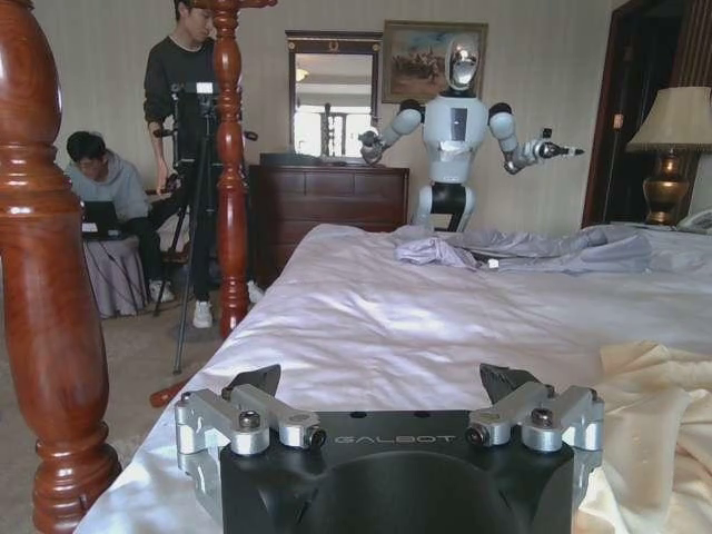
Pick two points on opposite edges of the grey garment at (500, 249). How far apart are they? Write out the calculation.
True size ≈ 70.5 cm
Endpoints: (396, 250), (651, 249)
Apparent size = sqrt((651 - 396)^2 + (250 - 249)^2) = 255 px
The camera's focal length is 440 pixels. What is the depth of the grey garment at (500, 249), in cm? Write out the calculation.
Depth = focal length * true size / apparent size = 440 * 70.5 / 255 = 121.6 cm
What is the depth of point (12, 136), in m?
0.45
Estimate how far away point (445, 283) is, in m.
1.00
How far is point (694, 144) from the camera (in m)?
2.22
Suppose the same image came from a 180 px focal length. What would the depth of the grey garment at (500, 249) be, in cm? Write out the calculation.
Depth = focal length * true size / apparent size = 180 * 70.5 / 255 = 49.8 cm
